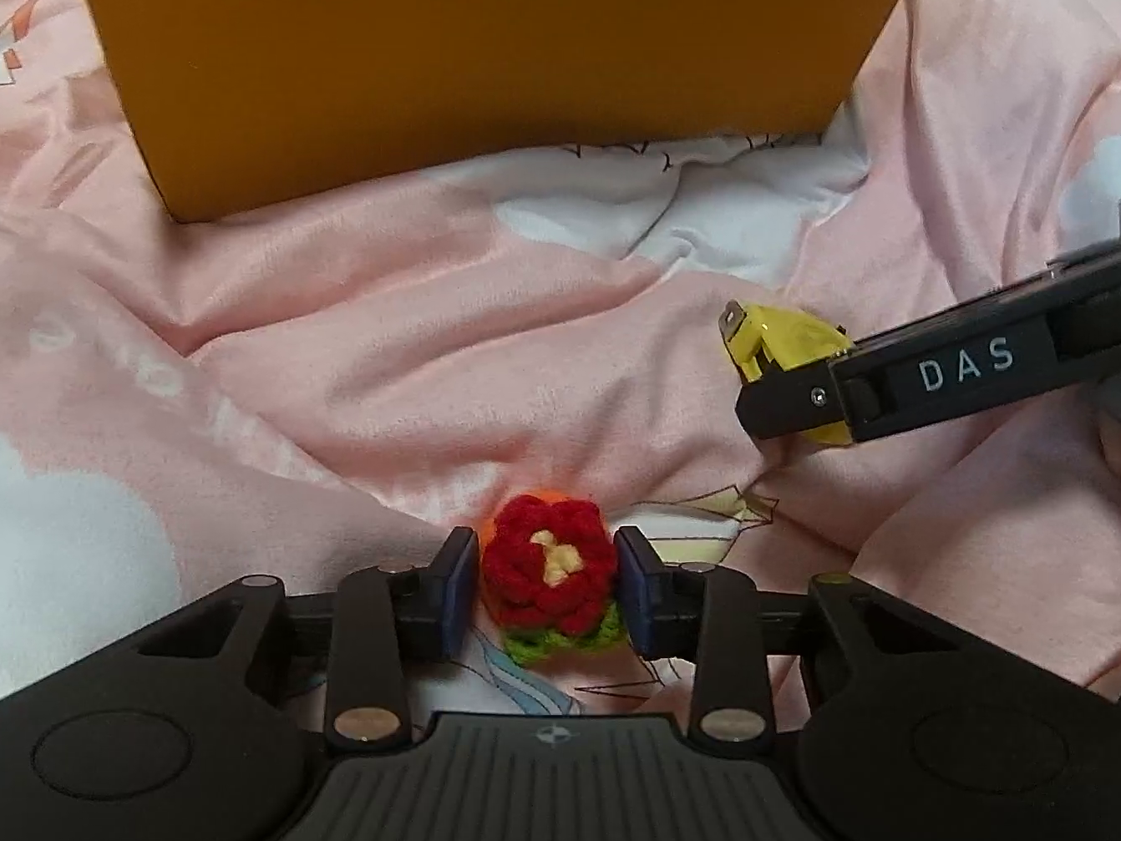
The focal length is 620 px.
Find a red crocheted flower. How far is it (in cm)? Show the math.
Pixel: (547, 561)
Edge pixels: (543, 629), (554, 502)
Apparent span = √((554 − 543)² + (629 − 502)²) = 127 px
True span ≈ 3.0 cm
Depth = focal length × true span / apparent span = 620 × 3.0 / 127 = 14.6 cm
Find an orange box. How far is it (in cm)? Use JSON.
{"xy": [310, 15], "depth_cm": 14.2}
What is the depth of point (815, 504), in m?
0.191
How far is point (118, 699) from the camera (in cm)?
5.3
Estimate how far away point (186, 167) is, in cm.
17.1
